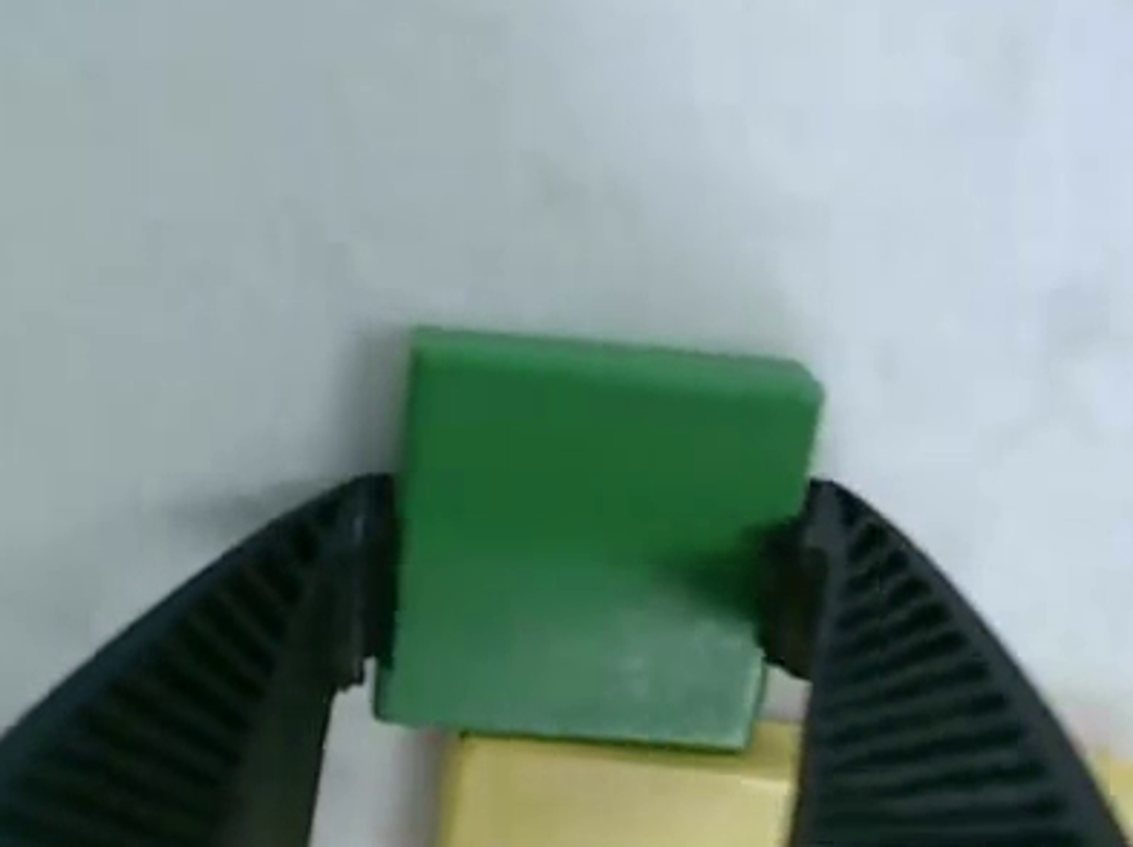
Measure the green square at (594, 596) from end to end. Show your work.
Physical span ≈ 4.1 cm
Endpoints: (580, 738), (619, 345)
Apparent span = √((619 - 580)² + (738 - 345)²) = 395 px
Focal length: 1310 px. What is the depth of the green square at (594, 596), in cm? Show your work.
Depth = focal length × physical span / apparent span = 1310 × 4.1 / 395 = 13.6 cm
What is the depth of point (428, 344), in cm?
12.4
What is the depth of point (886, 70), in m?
0.127
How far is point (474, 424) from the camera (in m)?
0.123
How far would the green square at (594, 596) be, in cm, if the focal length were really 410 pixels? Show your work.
Depth = focal length × physical span / apparent span = 410 × 4.1 / 395 = 4.3 cm
